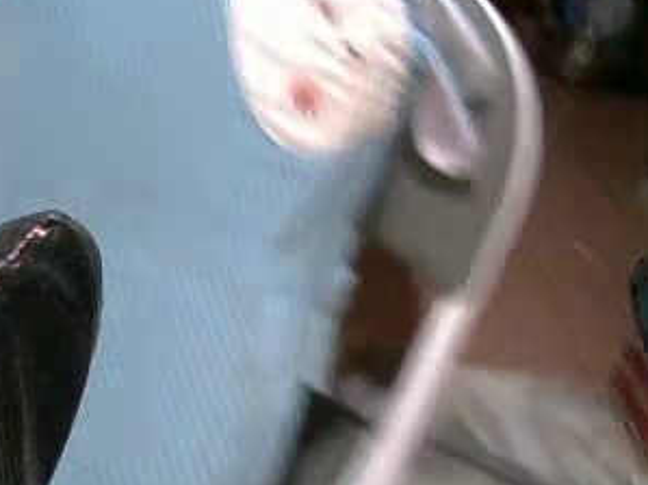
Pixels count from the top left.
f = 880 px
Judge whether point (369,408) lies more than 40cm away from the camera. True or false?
true
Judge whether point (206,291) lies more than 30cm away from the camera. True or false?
true
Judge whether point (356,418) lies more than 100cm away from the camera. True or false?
false
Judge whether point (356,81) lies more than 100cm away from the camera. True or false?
false
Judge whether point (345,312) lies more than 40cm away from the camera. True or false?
true
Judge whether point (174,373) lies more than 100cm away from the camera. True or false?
false
